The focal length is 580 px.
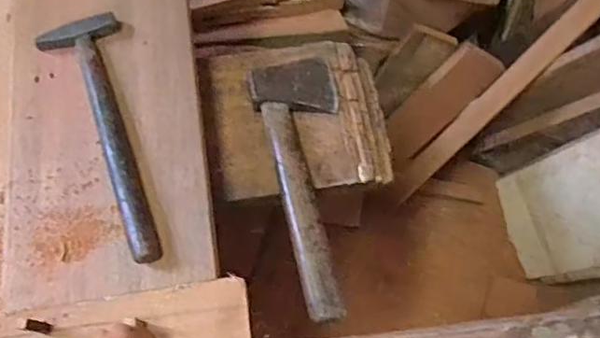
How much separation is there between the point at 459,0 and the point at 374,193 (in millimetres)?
456

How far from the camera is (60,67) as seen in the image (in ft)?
2.115

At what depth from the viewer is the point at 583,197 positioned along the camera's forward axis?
3.636 feet

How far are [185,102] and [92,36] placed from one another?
0.137 meters

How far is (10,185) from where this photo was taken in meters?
0.601

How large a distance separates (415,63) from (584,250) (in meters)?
0.519

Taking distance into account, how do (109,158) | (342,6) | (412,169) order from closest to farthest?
1. (109,158)
2. (342,6)
3. (412,169)

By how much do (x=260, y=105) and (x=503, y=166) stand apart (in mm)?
860

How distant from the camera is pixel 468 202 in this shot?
1404 mm

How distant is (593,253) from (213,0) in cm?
89.5

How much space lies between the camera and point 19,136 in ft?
2.034

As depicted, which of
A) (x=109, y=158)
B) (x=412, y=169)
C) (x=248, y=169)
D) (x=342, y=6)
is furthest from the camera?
(x=412, y=169)

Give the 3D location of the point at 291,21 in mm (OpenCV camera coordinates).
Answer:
(-16, -278, 1092)

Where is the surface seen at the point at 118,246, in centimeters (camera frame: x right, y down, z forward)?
(-17.7, 7.6, 56.6)

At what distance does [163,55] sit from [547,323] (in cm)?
48.3

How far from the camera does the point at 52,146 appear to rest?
0.609m

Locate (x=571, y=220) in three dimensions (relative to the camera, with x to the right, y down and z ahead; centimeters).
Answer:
(55.3, 10.5, 117.2)

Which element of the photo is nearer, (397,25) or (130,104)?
(130,104)

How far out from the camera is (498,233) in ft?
4.683

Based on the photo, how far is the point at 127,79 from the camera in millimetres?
635

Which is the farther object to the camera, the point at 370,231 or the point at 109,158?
the point at 370,231

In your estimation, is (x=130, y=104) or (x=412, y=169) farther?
(x=412, y=169)

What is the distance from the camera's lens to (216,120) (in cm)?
71.7
